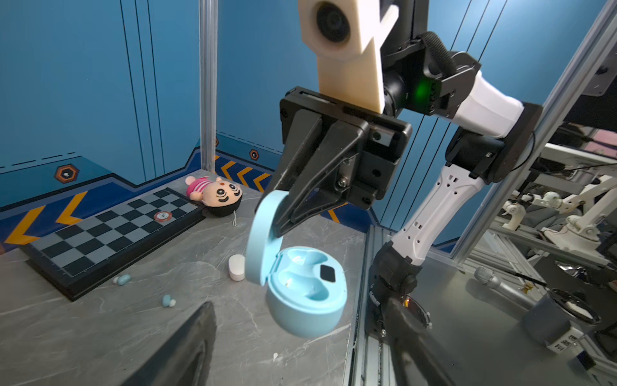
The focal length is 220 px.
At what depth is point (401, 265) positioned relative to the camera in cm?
44.6

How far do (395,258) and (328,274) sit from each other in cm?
39.7

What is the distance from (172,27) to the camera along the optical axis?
2.146 feet

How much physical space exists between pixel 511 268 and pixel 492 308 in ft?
0.91

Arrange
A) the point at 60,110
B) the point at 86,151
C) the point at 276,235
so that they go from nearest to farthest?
the point at 276,235 → the point at 60,110 → the point at 86,151

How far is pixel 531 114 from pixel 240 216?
68.5 centimetres

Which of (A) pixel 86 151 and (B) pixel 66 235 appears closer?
(B) pixel 66 235

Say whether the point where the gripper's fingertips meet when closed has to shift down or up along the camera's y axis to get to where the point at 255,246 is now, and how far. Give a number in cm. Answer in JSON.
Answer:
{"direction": "up", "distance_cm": 2.5}

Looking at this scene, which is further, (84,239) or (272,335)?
(84,239)

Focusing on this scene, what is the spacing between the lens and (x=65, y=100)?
485 mm

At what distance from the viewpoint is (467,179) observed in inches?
15.43

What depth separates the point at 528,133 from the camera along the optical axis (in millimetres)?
341

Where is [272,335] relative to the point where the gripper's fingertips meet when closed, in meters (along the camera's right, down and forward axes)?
(-0.054, 0.211, 0.320)

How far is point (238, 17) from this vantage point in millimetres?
720

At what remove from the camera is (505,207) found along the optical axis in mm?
925

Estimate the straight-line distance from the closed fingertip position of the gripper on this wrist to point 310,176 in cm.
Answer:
7.0

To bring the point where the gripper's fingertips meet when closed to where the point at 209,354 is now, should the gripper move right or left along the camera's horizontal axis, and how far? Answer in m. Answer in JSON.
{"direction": "left", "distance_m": 0.035}

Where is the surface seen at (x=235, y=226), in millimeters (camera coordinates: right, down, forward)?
(-198, 106, 650)

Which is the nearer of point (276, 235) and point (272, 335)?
point (276, 235)

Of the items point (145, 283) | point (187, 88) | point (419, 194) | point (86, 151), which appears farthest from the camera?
point (187, 88)

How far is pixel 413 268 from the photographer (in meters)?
0.44

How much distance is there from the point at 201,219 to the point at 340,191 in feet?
1.92

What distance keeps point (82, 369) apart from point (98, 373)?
25 mm

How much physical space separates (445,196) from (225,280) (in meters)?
0.49

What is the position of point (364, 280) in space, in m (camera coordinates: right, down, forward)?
(0.172, 0.229, 0.579)

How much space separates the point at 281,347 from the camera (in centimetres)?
40.0

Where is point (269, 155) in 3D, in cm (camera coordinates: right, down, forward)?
(-12.5, -12.4, 86.3)
